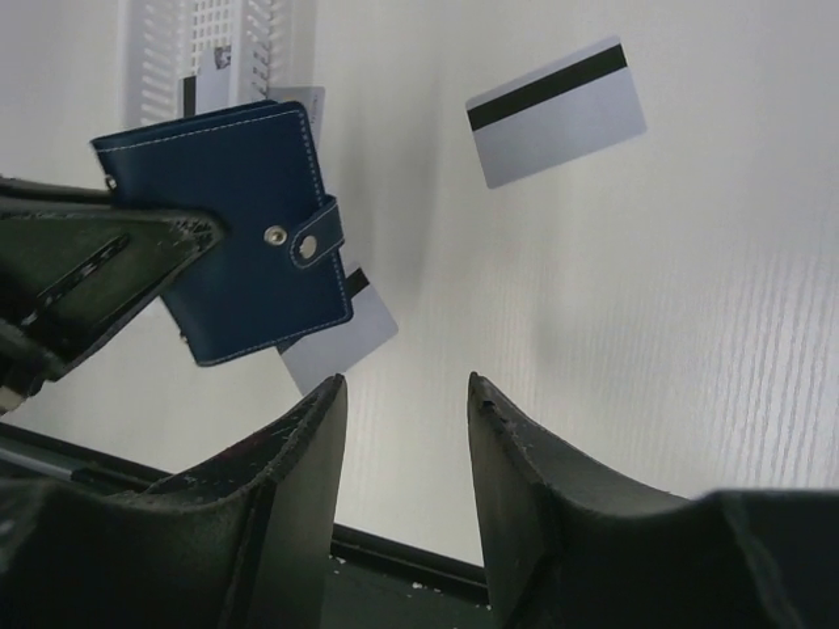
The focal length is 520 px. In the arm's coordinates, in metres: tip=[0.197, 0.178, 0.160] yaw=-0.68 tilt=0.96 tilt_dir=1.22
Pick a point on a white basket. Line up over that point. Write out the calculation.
White basket: pixel (164, 33)
Going straight down, the gripper lands at: (521, 358)
Error right in the image ≈ -0.252 m
Error up in the image ≈ 0.229 m
Image right, in the arm's axes = (cos(yaw), sin(yaw)) = (cos(-0.68), sin(-0.68)) = (0.778, -0.629)
Image up, in the arm's axes = (-sin(yaw), cos(yaw)) = (0.629, 0.778)
Move = error right × image right + error up × image up = -0.252 × (0.778, -0.629) + 0.229 × (0.629, 0.778) = (-0.052, 0.337) m
Goal = tip + move = (0.197, 0.178) + (-0.052, 0.337) = (0.145, 0.515) m
Length of the move = √((-0.052)² + 0.337²) = 0.341 m
Lined up before moving (within 0.02 m)? 0.341 ≥ 0.02, so no
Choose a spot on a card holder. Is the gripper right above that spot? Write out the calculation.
Card holder: pixel (269, 288)
Going straight down, the gripper lands at: (521, 358)
Error right in the image ≈ -0.089 m
Error up in the image ≈ 0.035 m
Image right, in the arm's axes = (cos(yaw), sin(yaw)) = (cos(-0.68), sin(-0.68)) = (0.778, -0.629)
Image up, in the arm's axes = (-sin(yaw), cos(yaw)) = (0.629, 0.778)
Move = error right × image right + error up × image up = -0.089 × (0.778, -0.629) + 0.035 × (0.629, 0.778) = (-0.047, 0.083) m
Goal = tip + move = (0.197, 0.178) + (-0.047, 0.083) = (0.150, 0.261) m
Length of the move = √((-0.047)² + 0.083²) = 0.095 m
Lined up (within 0.02 m)? 0.095 ≥ 0.02, so no
